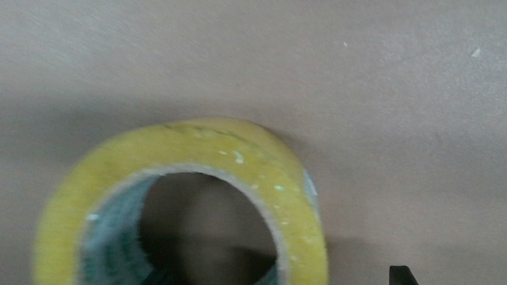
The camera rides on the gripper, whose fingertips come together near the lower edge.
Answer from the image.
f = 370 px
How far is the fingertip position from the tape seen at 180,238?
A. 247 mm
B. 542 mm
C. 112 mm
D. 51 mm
D
